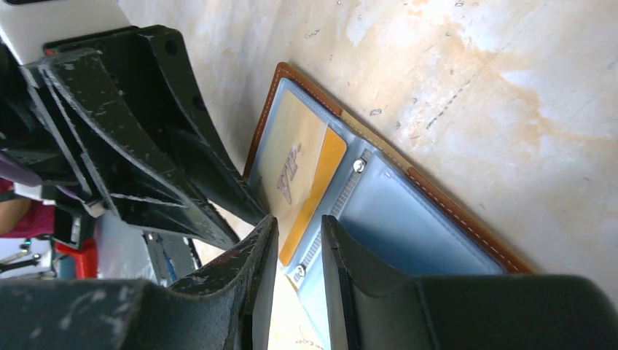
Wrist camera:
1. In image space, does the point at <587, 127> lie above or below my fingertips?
above
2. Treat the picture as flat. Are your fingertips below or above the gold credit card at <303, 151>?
below
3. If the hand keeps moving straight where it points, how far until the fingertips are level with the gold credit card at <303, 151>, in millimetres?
35 millimetres
